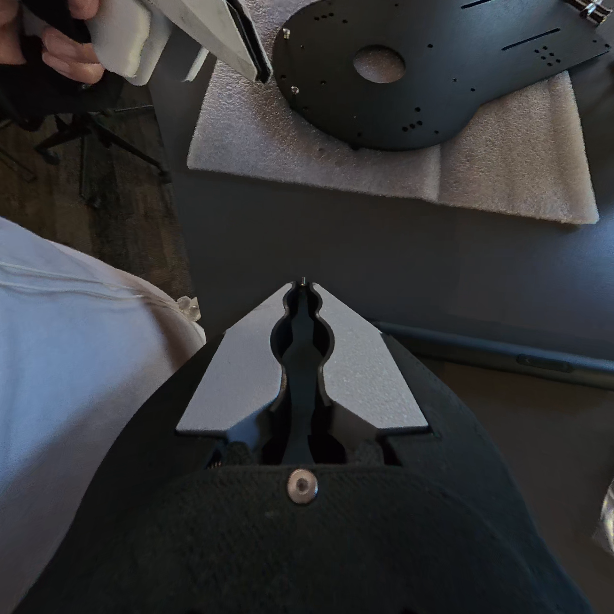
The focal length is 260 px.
(1) depth of pixel <45, 178>
(in cm) Reply in plain English.
Solution: Pixel <45, 178> sits about 134.5 centimeters away.
(2) In the actual world, pixel <454, 509> is how far from pixel <313, 36>, in cm? Reply in plain English.
Solution: Roughly 28.8 centimeters in a straight line.
(3) Which is at less depth: pixel <454, 509> or pixel <159, 305>? Reply in plain English.
Solution: Pixel <454, 509> sits closer.
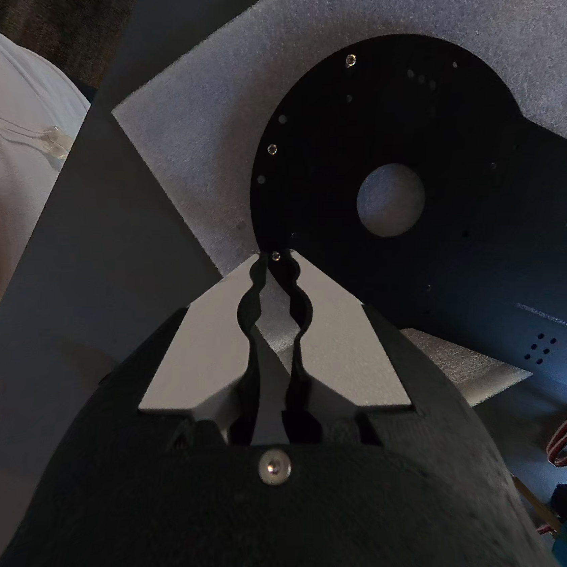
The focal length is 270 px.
(4) depth of pixel <281, 386>
(in cm) Reply in plain English.
Solution: Pixel <281, 386> sits about 19.2 centimeters away.
(5) In the actual world, pixel <77, 6> is how far from pixel <376, 229>, in cm? Reply in plain English.
Solution: Roughly 152.2 centimeters in a straight line.
(6) Which is at less depth: pixel <376, 229> or pixel <77, 6>? Reply in plain English.
Solution: Pixel <376, 229> sits closer.
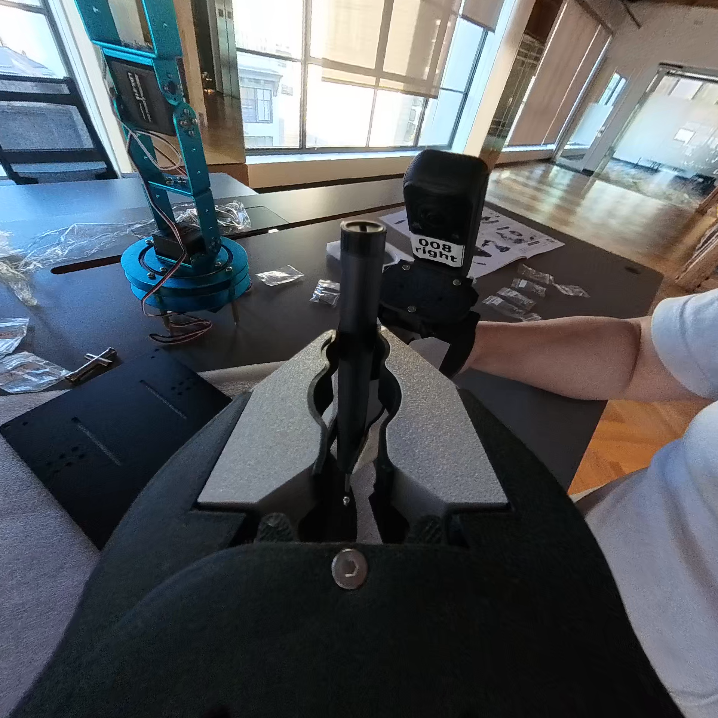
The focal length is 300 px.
(7) depth of pixel <483, 507>
(in cm) Reply in plain English.
Solution: Pixel <483, 507> sits about 6.3 centimeters away.
(8) In the actual world, pixel <593, 378> is how far from pixel <422, 30>, in cm? Reply in plain English.
Solution: Roughly 573.3 centimeters in a straight line.
(9) Which is at less depth: pixel <593, 378> or pixel <60, 554>? Reply in plain English.
Solution: Pixel <60, 554> sits closer.
